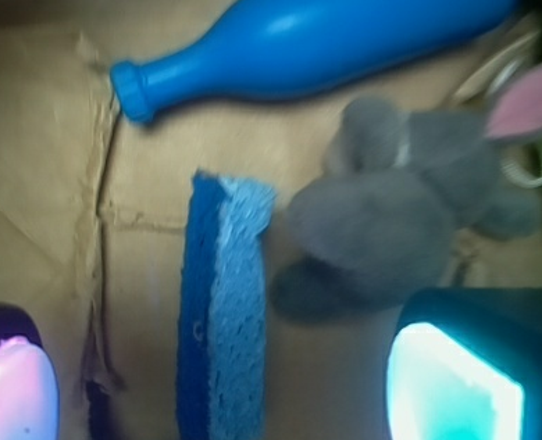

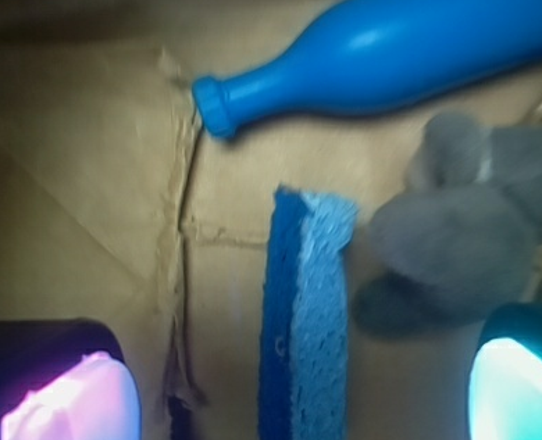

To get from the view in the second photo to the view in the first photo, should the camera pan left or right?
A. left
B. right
B

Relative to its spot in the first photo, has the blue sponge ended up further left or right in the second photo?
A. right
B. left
A

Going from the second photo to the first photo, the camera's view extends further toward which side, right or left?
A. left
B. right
B

